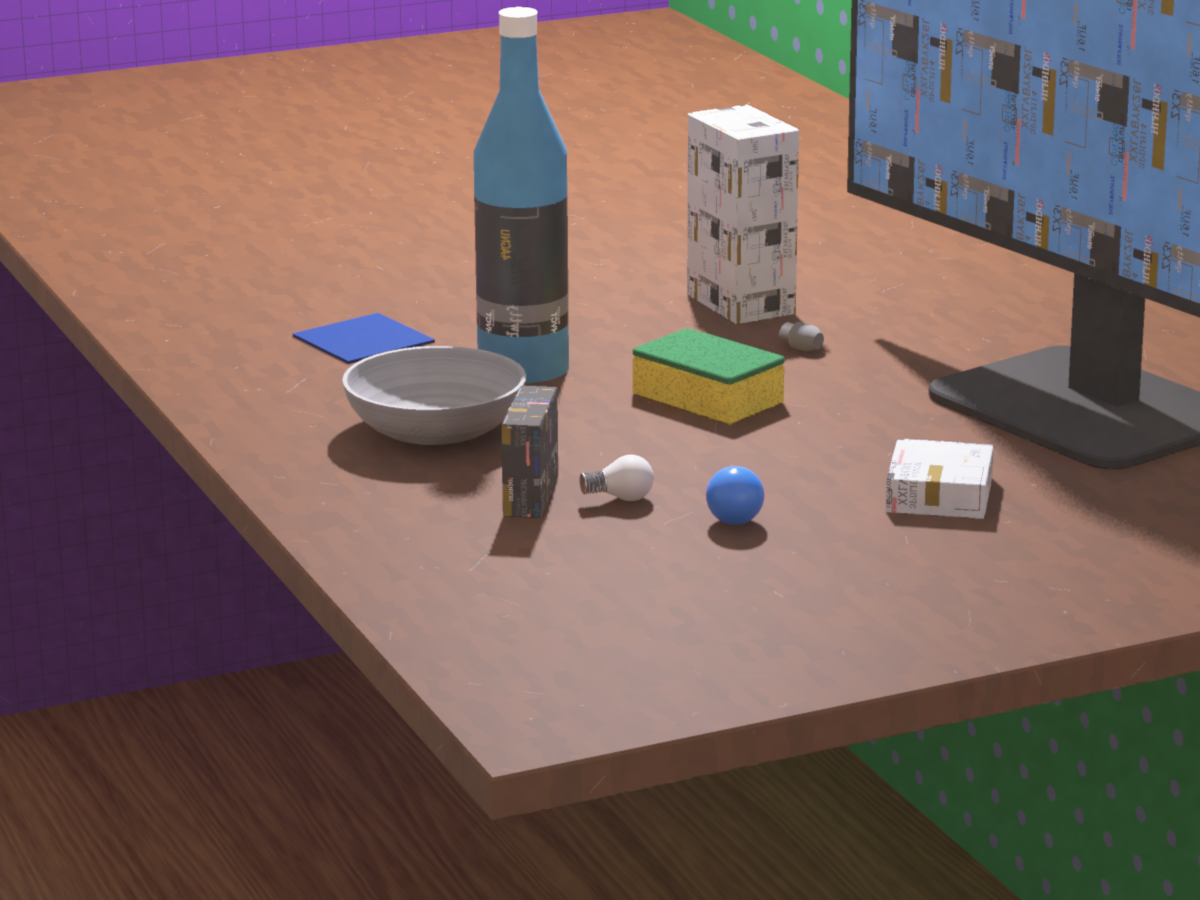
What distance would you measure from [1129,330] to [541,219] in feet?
1.563

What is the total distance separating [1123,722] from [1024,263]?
0.491m

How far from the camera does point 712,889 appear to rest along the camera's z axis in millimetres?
3418

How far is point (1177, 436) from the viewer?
99.25 inches

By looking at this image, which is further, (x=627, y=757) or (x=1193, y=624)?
(x=1193, y=624)

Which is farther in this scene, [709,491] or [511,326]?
[511,326]

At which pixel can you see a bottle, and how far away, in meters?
[522,215], 2.615 meters

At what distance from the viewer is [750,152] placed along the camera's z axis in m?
2.748

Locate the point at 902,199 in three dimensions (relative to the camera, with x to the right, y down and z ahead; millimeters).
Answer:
(253, -209, 2721)

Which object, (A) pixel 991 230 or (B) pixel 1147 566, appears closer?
(B) pixel 1147 566

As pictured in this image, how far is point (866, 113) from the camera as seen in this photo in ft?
8.967

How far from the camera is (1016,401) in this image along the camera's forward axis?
8.511 feet

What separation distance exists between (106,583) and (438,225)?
932mm

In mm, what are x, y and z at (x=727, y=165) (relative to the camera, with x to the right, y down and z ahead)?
(108, -242, 2764)

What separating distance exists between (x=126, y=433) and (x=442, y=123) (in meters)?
0.617

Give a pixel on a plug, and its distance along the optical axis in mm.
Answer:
(802, 336), 2723 mm

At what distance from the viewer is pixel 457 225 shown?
3066mm

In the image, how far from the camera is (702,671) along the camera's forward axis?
2.155 metres

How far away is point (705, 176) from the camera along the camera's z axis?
9.198 feet
